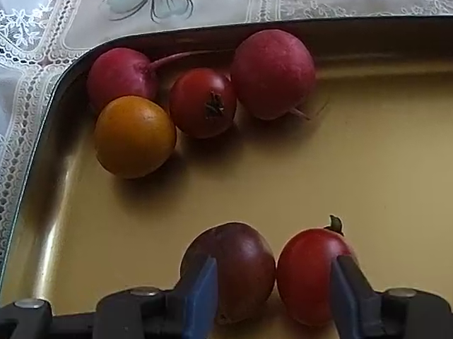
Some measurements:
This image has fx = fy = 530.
[request] In a Cartesian frame with y pointing up over the image, would subtracting the y of the orange fruit seen at <136, 135> from the y of the red tomato seen at <305, 260> give a positive or negative number?
[reply] negative
[request] Which half of the picture would contain the orange fruit seen at <136, 135>, right or left, after a flip that keeps the left and right edges where they are?
[reply] left
[request] If this photo were flipped top to bottom, would the orange fruit seen at <136, 135> appear to the left or right of the red tomato seen at <305, 260>?
[reply] left
